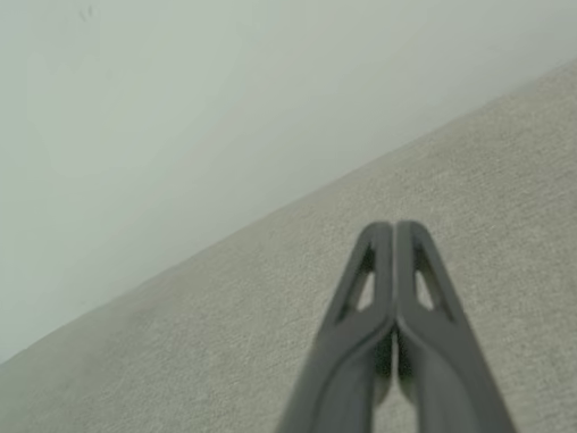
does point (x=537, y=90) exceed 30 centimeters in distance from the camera yes
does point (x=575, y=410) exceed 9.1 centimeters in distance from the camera yes
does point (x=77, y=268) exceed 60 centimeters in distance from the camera yes
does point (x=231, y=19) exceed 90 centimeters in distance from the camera no
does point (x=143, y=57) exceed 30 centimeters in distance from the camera yes
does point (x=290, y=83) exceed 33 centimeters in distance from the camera yes
